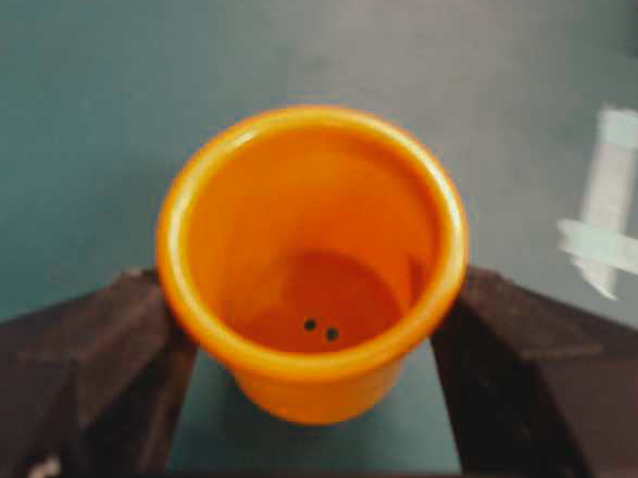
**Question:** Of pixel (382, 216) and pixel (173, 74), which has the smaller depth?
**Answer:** Pixel (382, 216).

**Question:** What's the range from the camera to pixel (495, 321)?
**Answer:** ~0.102 m.

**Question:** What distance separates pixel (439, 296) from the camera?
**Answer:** ~0.117 m.

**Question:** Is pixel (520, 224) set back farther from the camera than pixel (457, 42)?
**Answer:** No.

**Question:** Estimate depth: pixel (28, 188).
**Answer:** ~0.218 m.

